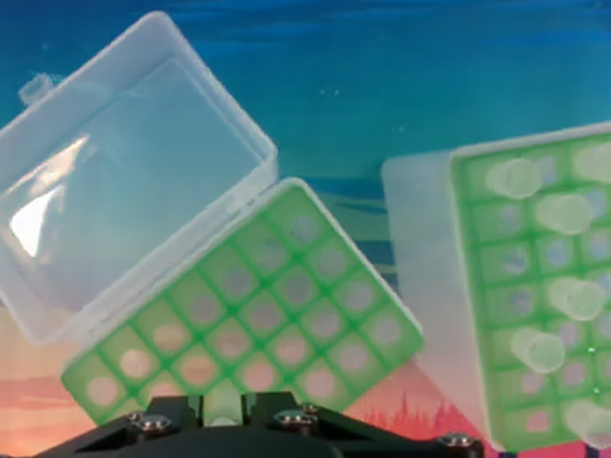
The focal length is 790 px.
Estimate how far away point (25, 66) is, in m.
0.433
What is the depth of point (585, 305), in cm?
31.2
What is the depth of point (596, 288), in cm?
31.3
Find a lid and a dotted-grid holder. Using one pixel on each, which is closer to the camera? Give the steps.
Lid: at (131, 161), depth ≈ 43.9 cm
Dotted-grid holder: at (523, 256), depth ≈ 31.7 cm
Comparison: 31.7 < 43.9
Closer to the camera: dotted-grid holder
